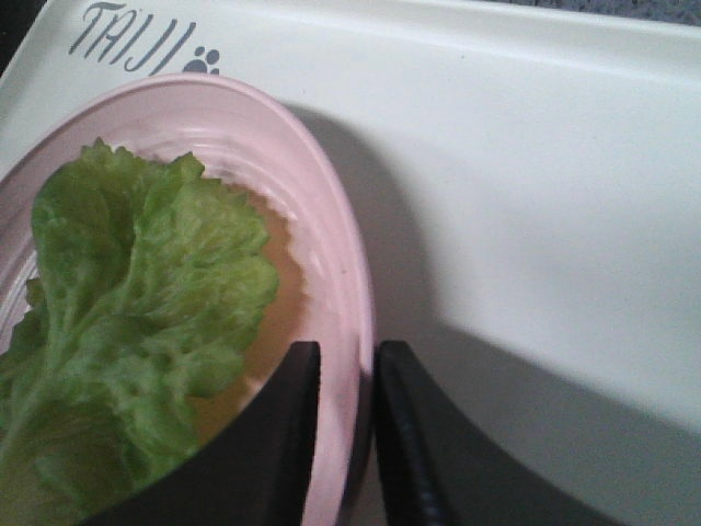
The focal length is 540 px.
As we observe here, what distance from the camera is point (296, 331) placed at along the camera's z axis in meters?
0.162

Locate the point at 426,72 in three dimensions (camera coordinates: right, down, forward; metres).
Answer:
(0.025, -0.059, 0.183)

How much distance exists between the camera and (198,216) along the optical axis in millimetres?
180

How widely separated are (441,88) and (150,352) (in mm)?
123

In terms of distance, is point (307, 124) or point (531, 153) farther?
point (307, 124)

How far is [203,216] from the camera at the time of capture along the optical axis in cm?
18.0

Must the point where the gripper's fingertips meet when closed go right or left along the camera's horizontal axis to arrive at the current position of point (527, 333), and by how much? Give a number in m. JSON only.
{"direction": "right", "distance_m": 0.047}

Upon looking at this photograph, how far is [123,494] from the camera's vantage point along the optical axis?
0.167 meters

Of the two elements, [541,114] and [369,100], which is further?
[369,100]

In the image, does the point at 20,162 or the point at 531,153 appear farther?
the point at 20,162

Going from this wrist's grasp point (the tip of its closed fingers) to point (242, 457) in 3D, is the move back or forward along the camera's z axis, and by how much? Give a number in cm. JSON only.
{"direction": "back", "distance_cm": 4.7}

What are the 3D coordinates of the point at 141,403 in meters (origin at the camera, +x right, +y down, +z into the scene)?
(-0.060, 0.045, 0.157)

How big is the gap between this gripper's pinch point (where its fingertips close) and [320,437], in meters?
0.034

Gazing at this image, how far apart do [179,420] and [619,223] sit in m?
0.130

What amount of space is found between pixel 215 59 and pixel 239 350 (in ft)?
0.438

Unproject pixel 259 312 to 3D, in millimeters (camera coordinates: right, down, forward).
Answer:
(-27, 19, 159)

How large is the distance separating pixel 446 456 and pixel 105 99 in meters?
0.182

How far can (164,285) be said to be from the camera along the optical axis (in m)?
0.175

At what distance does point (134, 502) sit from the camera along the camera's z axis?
0.202 ft

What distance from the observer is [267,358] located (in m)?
0.163

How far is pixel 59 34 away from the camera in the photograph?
0.281 m

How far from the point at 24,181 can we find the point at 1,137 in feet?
0.246

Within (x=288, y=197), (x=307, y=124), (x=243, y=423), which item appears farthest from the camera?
(x=307, y=124)

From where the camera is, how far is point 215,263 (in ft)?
0.563

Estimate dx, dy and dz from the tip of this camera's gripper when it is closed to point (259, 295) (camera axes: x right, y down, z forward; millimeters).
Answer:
(-27, -16, 41)

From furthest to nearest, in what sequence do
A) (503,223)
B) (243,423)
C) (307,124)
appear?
(307,124), (503,223), (243,423)

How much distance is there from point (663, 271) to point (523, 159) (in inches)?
1.89
